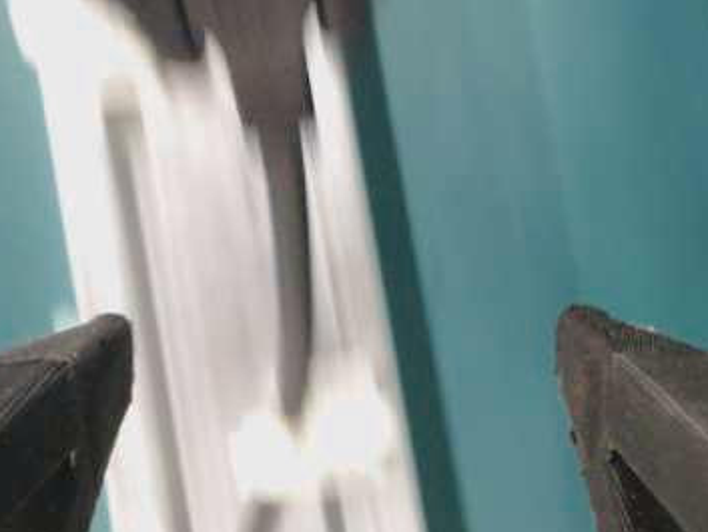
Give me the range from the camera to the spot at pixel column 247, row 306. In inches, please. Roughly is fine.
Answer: ~10 inches
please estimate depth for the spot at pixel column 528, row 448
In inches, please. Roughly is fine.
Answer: ~11 inches
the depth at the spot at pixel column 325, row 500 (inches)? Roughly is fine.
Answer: ~10 inches
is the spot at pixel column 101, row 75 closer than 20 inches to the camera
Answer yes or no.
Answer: Yes
